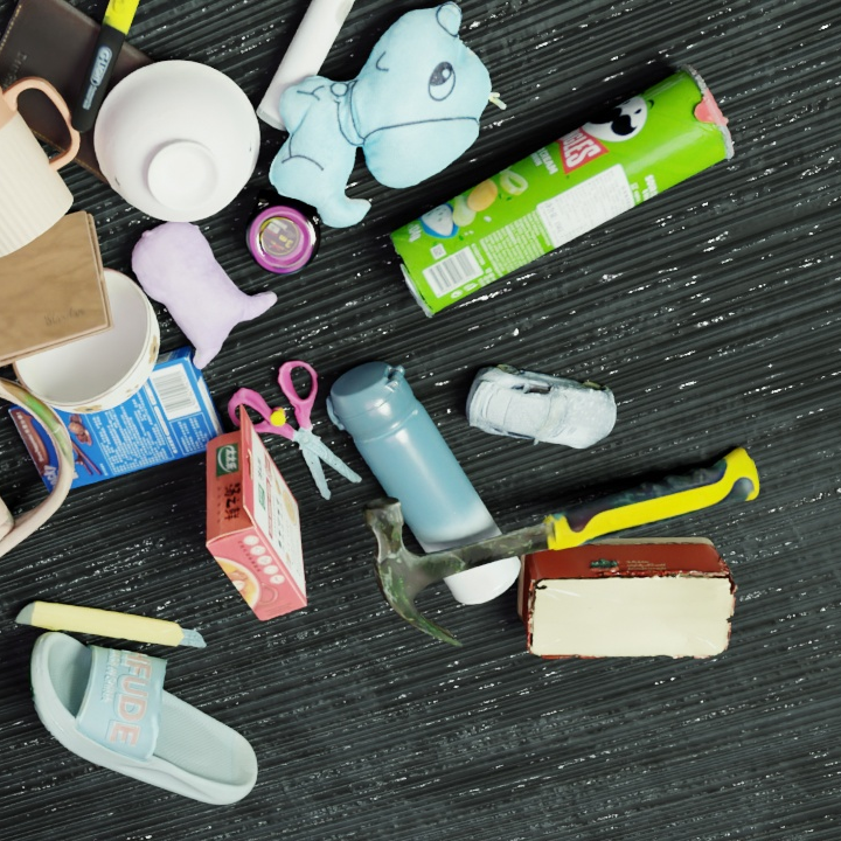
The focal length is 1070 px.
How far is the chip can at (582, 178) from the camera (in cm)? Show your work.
Edge pixels: (402, 276), (717, 106)
Actual size across the line of sight ≈ 25.4 cm
Size in the image = √((717 - 402)² + (276 - 106)²) = 358 px
Distance from the camera = focal length · actual size / size in the image = 1070 · 25.4 / 358 = 75.9 cm
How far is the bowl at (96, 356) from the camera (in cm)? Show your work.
Edge pixels: (148, 297), (45, 403)
Actual size across the line of sight ≈ 11.3 cm
Size in the image = √((148 - 45)² + (403 - 297)²) = 148 px
Distance from the camera = focal length · actual size / size in the image = 1070 · 11.3 / 148 = 81.7 cm
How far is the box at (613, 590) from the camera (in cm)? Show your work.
Edge pixels: (517, 600), (735, 600)
Actual size across the line of sight ≈ 18.5 cm
Size in the image = 735 - 517 = 218 px
Distance from the camera = focal length · actual size / size in the image = 1070 · 18.5 / 218 = 90.8 cm
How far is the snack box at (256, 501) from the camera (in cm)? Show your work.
Edge pixels: (242, 406), (261, 620)
Actual size across the line of sight ≈ 16.8 cm
Size in the image = √((261 - 242)² + (620 - 406)²) = 215 px
Distance from the camera = focal length · actual size / size in the image = 1070 · 16.8 / 215 = 83.6 cm
